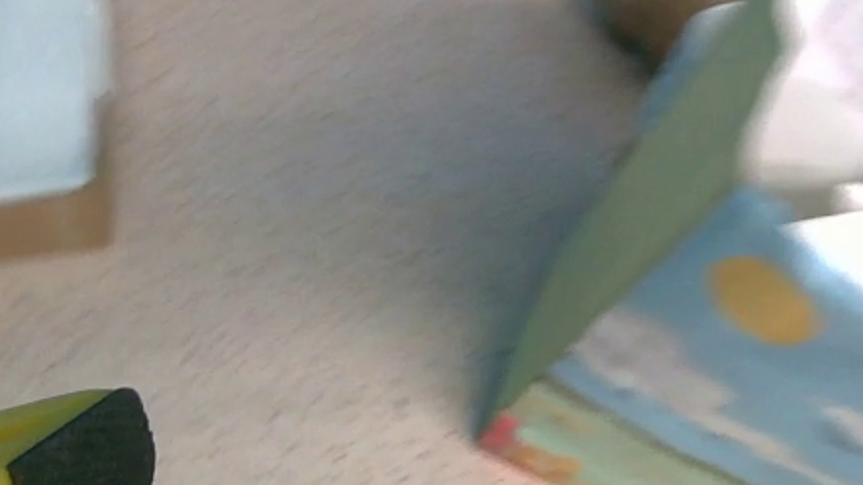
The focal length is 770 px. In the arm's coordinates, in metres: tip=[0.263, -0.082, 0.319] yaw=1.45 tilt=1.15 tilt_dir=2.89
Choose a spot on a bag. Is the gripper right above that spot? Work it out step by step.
Bag: at (661, 273)
Where the gripper would land: below the image
Error right in the image ≈ 0.070 m
Error up in the image ≈ 0.078 m
Image right, in the arm's axes = (cos(yaw), sin(yaw)) = (cos(1.45), sin(1.45)) = (0.121, 0.993)
Image up, in the arm's axes = (-sin(yaw), cos(yaw)) = (-0.993, 0.121)
Move = error right * image right + error up * image up = 0.070 * (0.121, 0.993) + 0.078 * (-0.993, 0.121) = (-0.069, 0.079) m
Goal = tip + move = (0.263, -0.082) + (-0.069, 0.079) = (0.194, -0.003) m
Length of the move = sqrt((-0.069)^2 + 0.079^2) = 0.105 m
Lined up (within 0.02 m)? 0.105 >= 0.02, so no
